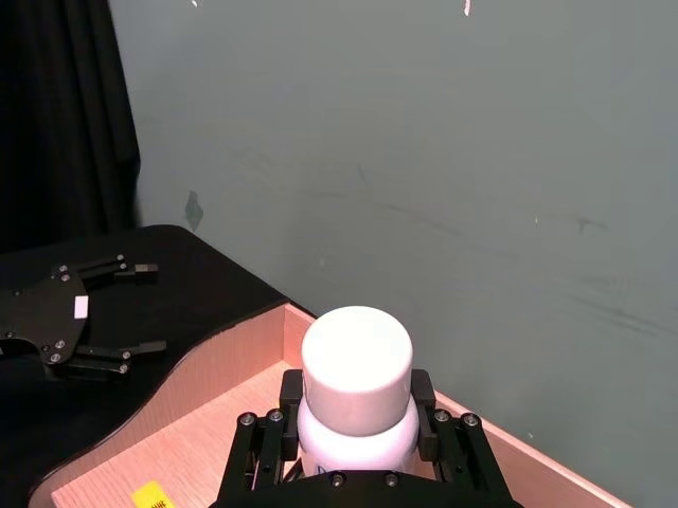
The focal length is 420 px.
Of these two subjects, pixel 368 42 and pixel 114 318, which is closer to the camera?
pixel 368 42

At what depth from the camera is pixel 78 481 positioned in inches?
9.40

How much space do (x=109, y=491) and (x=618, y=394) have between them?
36.1 centimetres

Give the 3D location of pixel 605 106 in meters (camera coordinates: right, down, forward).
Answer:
(0.183, -0.101, 0.281)

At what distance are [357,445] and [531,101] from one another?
294 mm

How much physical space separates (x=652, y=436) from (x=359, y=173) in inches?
13.51

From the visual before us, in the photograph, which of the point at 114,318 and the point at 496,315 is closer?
the point at 496,315

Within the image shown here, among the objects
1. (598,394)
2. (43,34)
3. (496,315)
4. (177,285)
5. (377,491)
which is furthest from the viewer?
(43,34)

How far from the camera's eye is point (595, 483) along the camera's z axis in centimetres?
35.3

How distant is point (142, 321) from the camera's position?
0.521m

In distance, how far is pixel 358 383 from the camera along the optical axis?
11.6 centimetres

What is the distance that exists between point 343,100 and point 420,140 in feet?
0.349

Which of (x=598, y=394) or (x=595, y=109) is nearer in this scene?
(x=595, y=109)

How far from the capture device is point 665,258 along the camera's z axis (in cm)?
27.9

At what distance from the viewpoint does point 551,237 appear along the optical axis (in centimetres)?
32.9

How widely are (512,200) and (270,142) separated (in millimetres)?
330

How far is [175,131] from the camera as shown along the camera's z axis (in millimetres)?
737

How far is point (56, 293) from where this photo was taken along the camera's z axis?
305 mm

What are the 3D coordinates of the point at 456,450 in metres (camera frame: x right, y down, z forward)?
(0.037, 0.060, 0.127)

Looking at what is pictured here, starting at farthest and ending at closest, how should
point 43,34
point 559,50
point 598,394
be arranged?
point 43,34 > point 598,394 > point 559,50

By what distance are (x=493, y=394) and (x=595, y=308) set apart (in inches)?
5.36

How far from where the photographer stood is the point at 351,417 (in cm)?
12.0

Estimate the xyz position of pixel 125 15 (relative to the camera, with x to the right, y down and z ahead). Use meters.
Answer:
(-0.385, -0.437, 0.755)
